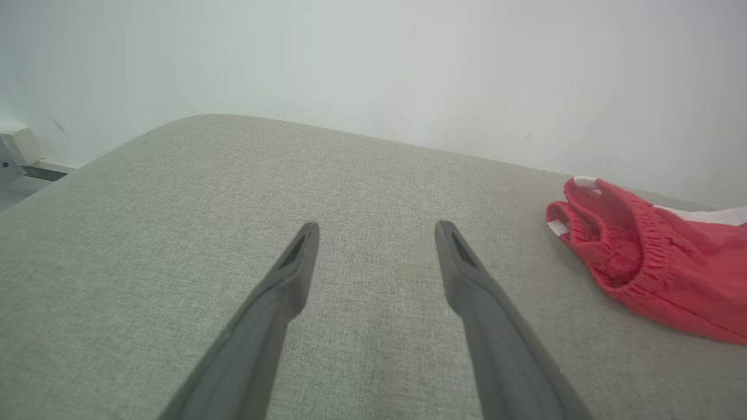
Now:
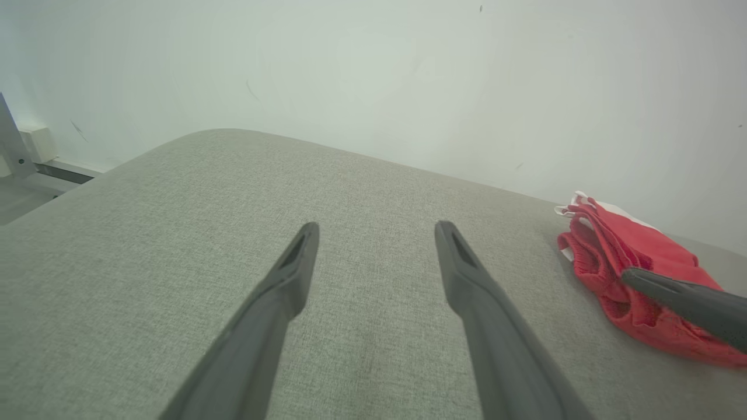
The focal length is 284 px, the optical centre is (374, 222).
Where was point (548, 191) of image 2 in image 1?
[558, 163]
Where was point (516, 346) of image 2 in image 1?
on the gripper
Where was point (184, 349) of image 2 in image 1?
[153, 367]
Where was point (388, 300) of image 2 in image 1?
[391, 295]
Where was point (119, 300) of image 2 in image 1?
[79, 313]
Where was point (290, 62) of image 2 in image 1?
[273, 37]
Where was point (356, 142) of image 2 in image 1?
[351, 121]
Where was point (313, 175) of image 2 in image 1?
[302, 158]
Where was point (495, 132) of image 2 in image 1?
[499, 101]
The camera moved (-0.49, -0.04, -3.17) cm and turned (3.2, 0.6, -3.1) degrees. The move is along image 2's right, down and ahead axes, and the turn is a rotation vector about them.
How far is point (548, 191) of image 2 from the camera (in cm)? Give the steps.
Match in image 1: (558, 163)
Lens distortion: small
With the camera's turn undone = (558, 163) rotated by (-3.2, -0.6, 3.1) degrees = (555, 189)
Shift in x = 555 - 548 = 7 px, too small to triangulate
Depth by eye ≈ 62.7 cm
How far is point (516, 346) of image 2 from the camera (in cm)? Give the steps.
Match in image 1: it moves with the camera, so can't triangulate
Depth by eye ≈ 6.2 cm
